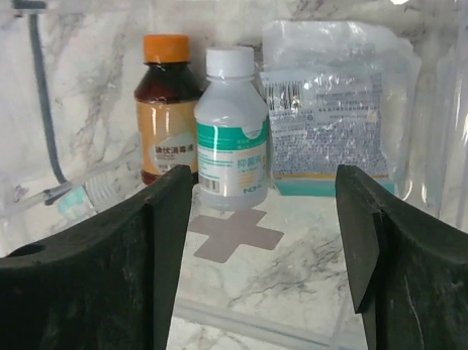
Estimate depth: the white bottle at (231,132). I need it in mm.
234 mm

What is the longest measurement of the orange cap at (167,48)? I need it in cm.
2.8 cm

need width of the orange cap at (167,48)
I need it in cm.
1.7 cm

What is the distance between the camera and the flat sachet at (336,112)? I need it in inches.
9.5 in

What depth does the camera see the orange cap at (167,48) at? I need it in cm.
24.5 cm

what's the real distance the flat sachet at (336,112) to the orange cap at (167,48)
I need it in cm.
11.1 cm

